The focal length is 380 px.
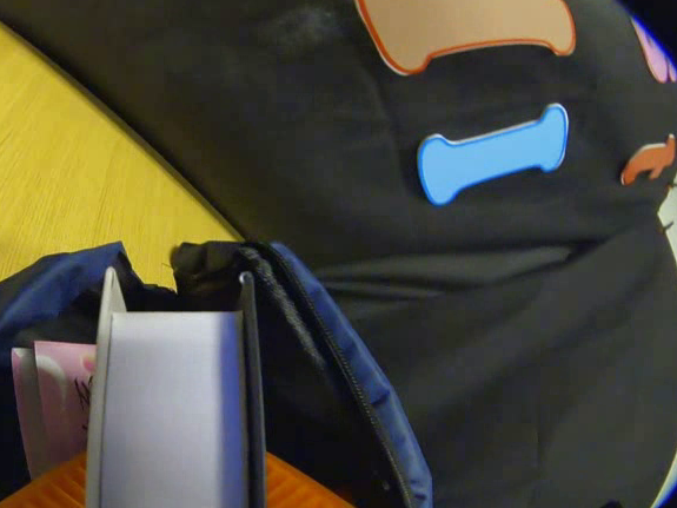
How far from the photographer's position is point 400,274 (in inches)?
22.71

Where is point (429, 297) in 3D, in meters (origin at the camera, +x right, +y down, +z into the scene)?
(0.152, 0.074, 0.606)

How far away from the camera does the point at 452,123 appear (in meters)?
0.425

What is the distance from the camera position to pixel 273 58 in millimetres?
333

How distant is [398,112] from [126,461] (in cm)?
44.5

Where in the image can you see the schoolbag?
(359, 377)

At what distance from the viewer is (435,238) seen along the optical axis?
543mm

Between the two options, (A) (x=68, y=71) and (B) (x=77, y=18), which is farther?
(A) (x=68, y=71)

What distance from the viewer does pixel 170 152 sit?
0.449 m

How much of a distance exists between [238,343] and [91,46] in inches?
15.04

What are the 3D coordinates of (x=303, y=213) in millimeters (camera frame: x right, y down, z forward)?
(-46, -61, 513)

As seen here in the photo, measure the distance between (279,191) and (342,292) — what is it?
0.679 feet

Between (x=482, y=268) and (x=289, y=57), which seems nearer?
(x=289, y=57)

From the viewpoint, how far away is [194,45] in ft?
0.983

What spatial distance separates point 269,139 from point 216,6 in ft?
0.659

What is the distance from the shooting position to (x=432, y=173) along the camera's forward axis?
480 mm

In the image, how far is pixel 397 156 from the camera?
1.515 ft

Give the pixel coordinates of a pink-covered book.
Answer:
(60, 406)

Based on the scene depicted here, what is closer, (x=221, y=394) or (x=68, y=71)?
(x=221, y=394)
